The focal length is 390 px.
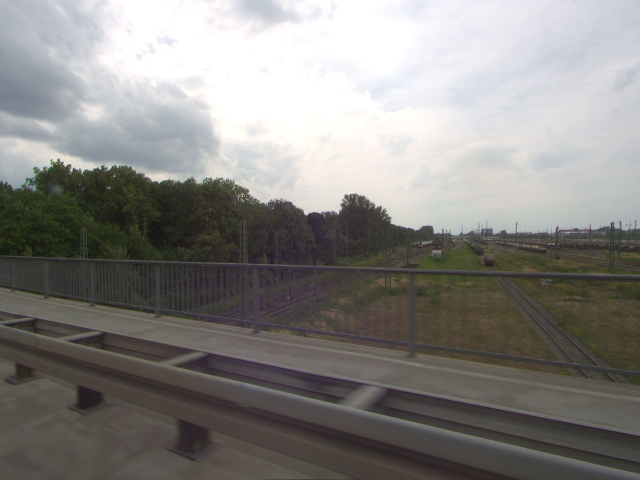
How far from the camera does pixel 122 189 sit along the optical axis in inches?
2982

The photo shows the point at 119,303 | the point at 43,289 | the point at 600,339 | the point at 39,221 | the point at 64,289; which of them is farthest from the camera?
the point at 39,221

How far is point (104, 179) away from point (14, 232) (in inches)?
1181

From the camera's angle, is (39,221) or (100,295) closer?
(100,295)

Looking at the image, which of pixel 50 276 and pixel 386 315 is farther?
pixel 386 315

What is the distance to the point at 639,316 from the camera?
50.2m

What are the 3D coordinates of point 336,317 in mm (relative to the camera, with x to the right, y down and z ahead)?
(1872, 8652, 45377)

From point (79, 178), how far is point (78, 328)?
75.9 m

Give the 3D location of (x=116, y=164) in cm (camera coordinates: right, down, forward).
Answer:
(-3900, -1388, 7338)

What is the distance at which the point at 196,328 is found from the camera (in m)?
43.4

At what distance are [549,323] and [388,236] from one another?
2825 cm

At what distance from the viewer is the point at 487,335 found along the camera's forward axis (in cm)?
3995

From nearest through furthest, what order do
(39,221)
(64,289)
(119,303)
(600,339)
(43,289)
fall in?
(119,303) → (64,289) → (43,289) → (600,339) → (39,221)

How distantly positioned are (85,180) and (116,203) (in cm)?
709

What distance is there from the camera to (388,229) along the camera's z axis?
69207 millimetres

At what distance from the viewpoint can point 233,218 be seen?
3119 inches

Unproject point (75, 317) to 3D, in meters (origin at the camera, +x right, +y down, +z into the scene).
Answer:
(-4.52, 1.38, 6.99)

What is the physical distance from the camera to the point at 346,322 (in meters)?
43.8

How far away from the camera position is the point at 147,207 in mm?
74632

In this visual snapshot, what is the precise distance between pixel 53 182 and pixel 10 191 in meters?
13.4

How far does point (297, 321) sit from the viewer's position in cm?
4313

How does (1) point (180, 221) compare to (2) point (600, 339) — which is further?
(1) point (180, 221)

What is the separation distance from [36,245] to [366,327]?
42.9 metres
